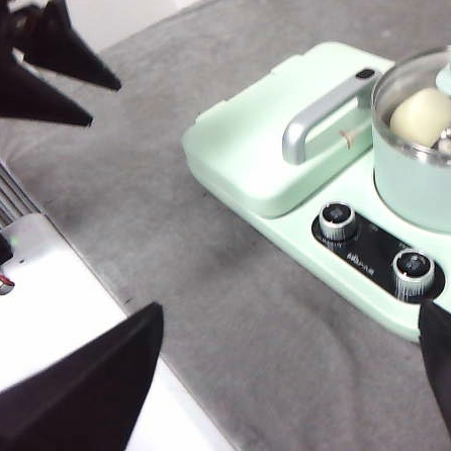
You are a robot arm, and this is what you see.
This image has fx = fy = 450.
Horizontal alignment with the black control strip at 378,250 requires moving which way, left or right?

Right.

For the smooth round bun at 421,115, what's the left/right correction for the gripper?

Right by 11.9 cm.

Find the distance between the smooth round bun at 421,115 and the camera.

41.5 cm.

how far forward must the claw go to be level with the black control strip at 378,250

25.8 cm.

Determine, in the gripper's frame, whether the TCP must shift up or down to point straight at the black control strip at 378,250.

Down.

